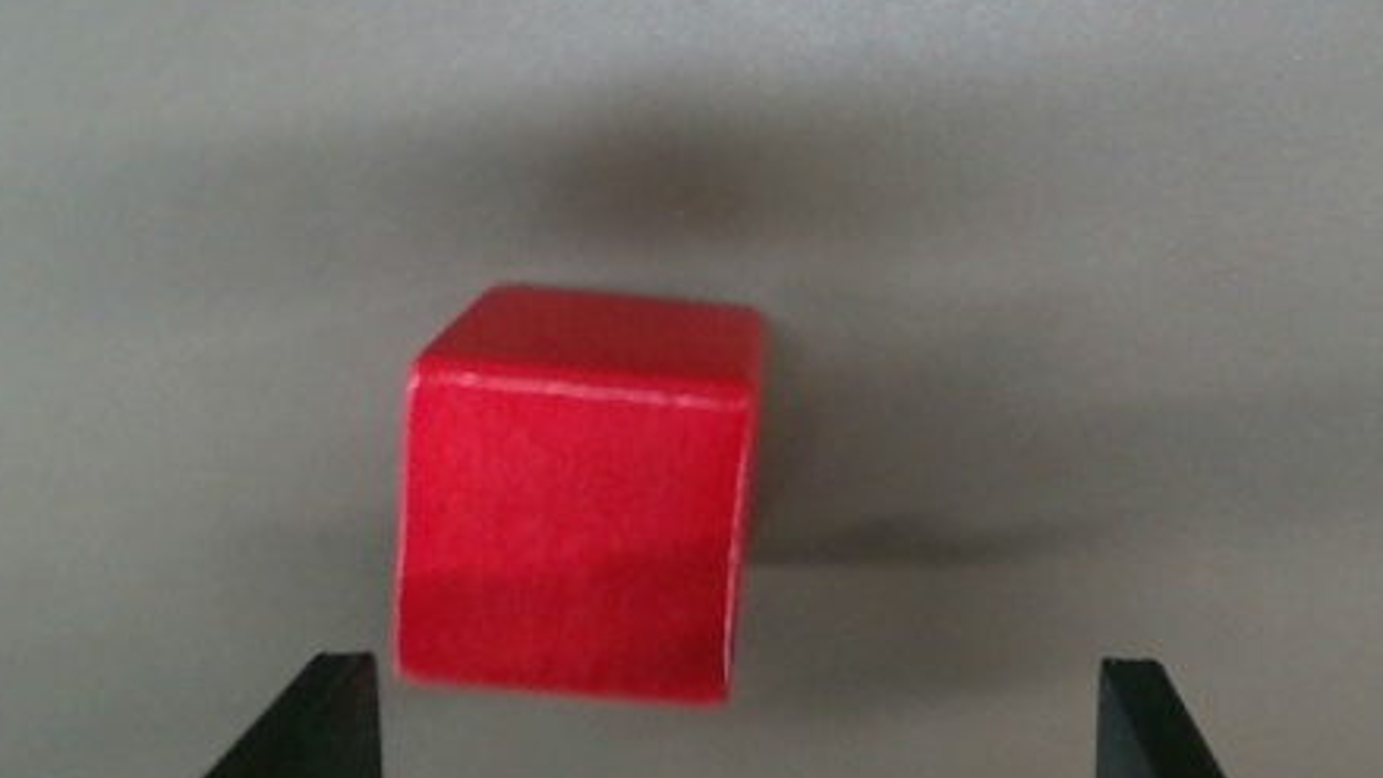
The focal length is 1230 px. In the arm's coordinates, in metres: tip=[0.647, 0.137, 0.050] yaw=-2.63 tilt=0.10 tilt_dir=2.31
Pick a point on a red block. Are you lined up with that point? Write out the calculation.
Red block: at (581, 423)
Spot straight below the gripper: (747, 624)
Error right in the image: about -0.023 m
Error up in the image: about 0.031 m
Image right, in the arm's axes = (cos(yaw), sin(yaw)) = (cos(-2.63), sin(-2.63)) = (-0.872, -0.490)
Image up, in the arm's axes = (-sin(yaw), cos(yaw)) = (0.490, -0.872)
Move = error right * image right + error up * image up = -0.023 * (-0.872, -0.490) + 0.031 * (0.490, -0.872) = (0.035, -0.016) m
New position = tip + move = (0.647, 0.137) + (0.035, -0.016) = (0.682, 0.121) m
Length of the move = sqrt(0.035^2 + (-0.016)^2) = 0.038 m
Lined up (within 0.02 m)? 0.038 >= 0.02, so no
